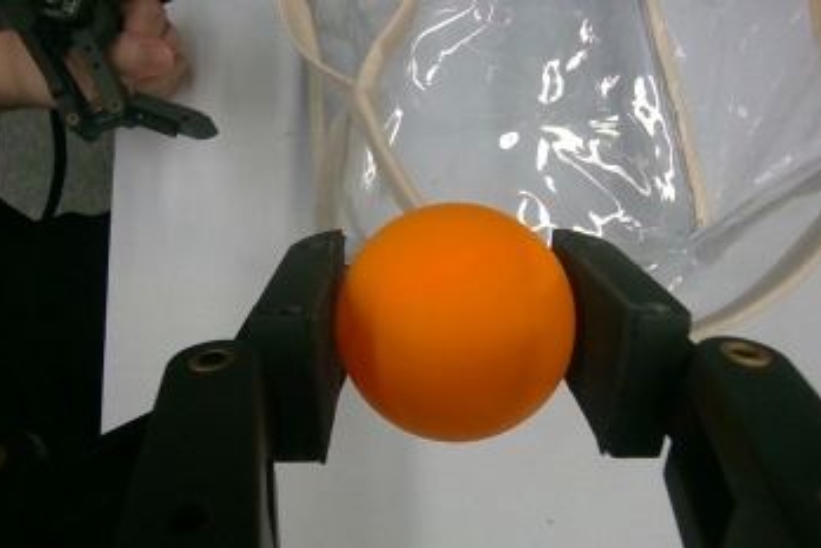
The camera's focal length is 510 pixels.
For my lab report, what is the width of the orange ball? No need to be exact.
0.04 m.
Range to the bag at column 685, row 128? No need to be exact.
0.34 m.
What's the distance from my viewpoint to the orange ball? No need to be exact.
0.09 m.
